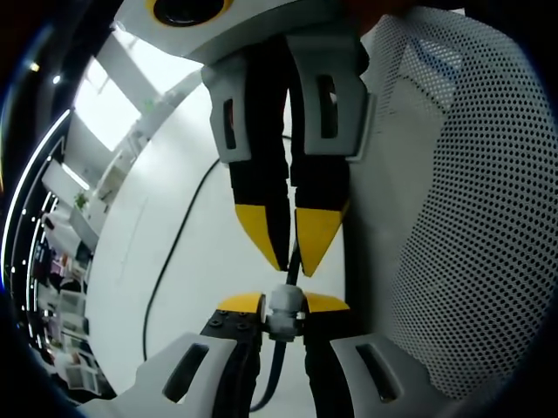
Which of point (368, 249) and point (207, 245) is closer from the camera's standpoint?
point (368, 249)

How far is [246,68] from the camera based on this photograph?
0.218 feet

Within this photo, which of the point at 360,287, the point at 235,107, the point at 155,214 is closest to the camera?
the point at 235,107

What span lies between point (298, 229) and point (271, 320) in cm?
5.0

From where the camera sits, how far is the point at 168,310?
0.805ft

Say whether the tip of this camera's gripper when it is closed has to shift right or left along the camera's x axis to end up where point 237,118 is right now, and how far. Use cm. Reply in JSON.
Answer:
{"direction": "left", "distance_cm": 2.5}

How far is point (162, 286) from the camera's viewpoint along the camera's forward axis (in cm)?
27.7

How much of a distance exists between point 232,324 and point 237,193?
6.6cm

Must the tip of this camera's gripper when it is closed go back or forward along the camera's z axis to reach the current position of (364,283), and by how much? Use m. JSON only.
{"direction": "forward", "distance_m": 0.064}

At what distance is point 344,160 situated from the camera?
71 millimetres

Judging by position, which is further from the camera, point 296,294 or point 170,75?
point 170,75

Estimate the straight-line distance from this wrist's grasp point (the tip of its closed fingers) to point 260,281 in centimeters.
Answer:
11.1

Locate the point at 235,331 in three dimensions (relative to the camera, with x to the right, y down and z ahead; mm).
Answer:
(-20, 52, 66)

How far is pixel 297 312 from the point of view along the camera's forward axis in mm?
88

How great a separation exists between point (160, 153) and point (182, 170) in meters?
0.378

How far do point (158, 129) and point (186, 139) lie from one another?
3.025 ft

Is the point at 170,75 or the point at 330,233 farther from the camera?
the point at 170,75

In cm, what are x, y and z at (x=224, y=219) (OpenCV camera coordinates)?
(-9.6, 1.2, 29.7)

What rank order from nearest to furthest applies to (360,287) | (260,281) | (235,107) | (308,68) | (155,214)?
(308,68)
(235,107)
(360,287)
(260,281)
(155,214)

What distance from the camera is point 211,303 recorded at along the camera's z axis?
0.226 metres

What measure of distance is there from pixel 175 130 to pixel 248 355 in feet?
3.407

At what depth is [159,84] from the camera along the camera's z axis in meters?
1.707

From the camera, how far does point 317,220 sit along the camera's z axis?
85 millimetres

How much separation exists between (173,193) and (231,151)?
0.420m

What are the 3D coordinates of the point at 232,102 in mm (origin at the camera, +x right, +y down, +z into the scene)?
(-25, -56, 80)

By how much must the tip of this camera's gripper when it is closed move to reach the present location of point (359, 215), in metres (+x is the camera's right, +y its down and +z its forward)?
(0.091, -0.054, 0.097)

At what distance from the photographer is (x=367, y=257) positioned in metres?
0.189
